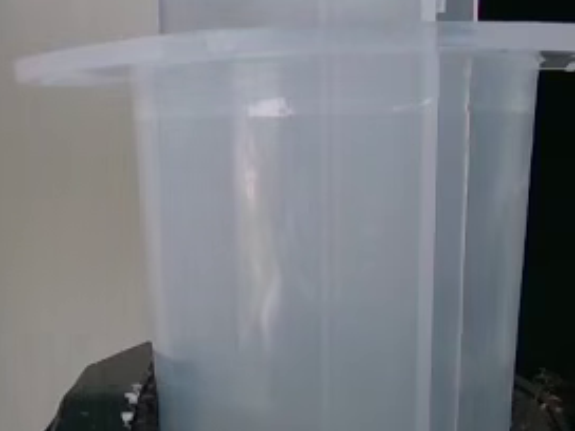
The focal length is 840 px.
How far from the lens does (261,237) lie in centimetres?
7.4

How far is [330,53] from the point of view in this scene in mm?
71

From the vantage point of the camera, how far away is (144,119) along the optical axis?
0.267ft

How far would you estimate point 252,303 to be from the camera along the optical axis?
0.075 m

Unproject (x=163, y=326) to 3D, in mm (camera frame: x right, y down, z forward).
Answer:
(-12, 11, 82)

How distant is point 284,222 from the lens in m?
0.074

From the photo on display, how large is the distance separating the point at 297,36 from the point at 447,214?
0.79 inches

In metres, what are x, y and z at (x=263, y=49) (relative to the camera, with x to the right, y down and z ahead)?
(-0.002, -0.014, 0.072)

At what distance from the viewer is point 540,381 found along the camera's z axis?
3.24 inches

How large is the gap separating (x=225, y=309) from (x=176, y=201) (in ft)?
0.037

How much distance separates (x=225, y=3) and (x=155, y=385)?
0.128 ft

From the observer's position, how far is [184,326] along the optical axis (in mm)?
79

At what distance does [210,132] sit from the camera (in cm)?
7.6

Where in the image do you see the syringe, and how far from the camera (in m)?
(326, 406), 0.075 m

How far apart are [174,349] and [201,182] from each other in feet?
0.056
